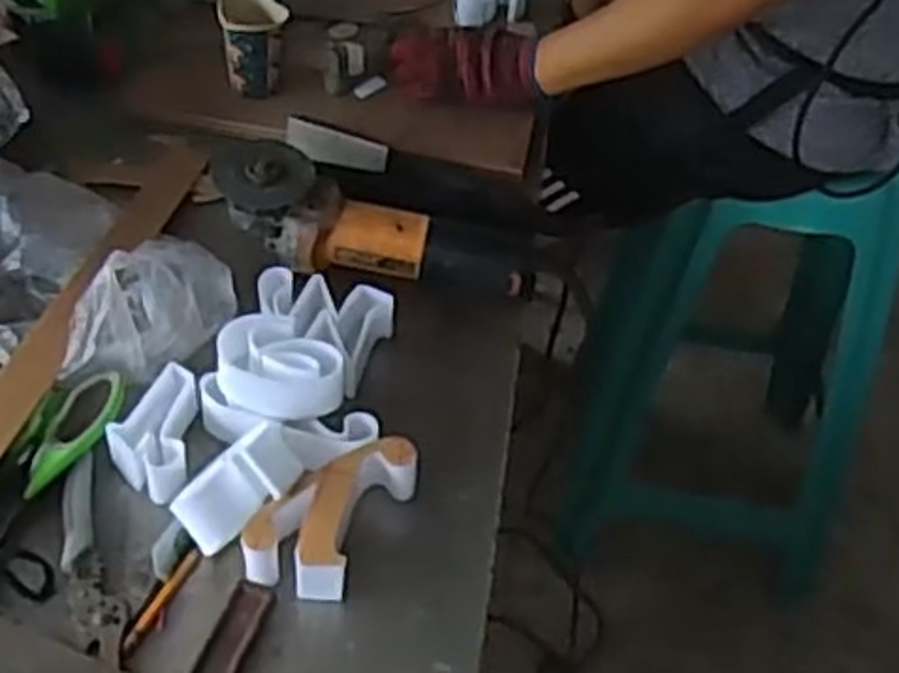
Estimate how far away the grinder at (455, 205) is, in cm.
97.6
